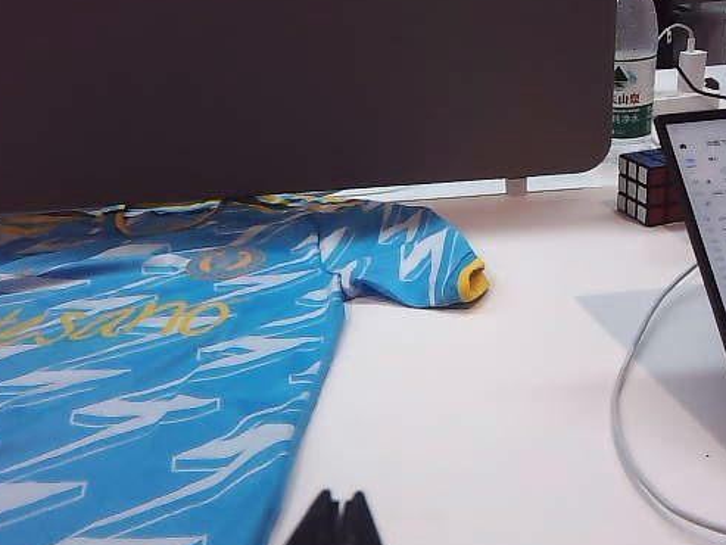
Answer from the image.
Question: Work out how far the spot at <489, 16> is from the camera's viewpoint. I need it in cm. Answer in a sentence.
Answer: It's 66.0 centimeters away.

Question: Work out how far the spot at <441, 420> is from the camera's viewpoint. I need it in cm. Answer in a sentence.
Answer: It's 40.5 centimeters away.

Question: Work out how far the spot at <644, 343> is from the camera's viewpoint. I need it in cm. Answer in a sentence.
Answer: It's 45.7 centimeters away.

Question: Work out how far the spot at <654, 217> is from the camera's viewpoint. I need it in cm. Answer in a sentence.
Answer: It's 64.4 centimeters away.

